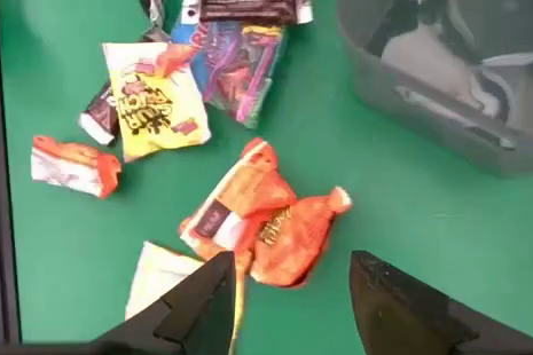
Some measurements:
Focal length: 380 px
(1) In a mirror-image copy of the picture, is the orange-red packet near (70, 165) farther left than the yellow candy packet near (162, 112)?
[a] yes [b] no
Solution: b
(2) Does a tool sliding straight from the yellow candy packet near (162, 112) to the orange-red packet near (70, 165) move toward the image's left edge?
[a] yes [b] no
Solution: a
